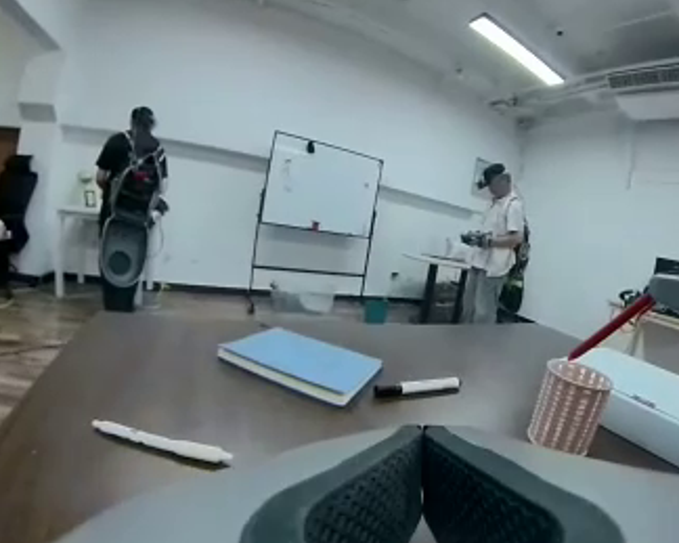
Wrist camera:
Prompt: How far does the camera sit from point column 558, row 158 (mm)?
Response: 3549 millimetres

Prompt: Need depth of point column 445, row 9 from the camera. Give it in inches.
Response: 98.9 inches

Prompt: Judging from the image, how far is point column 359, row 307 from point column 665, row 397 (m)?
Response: 3.280 metres

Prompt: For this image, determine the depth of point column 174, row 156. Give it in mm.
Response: 2948 millimetres

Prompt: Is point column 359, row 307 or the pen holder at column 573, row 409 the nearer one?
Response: the pen holder at column 573, row 409

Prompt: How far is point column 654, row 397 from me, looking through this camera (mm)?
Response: 297 millimetres

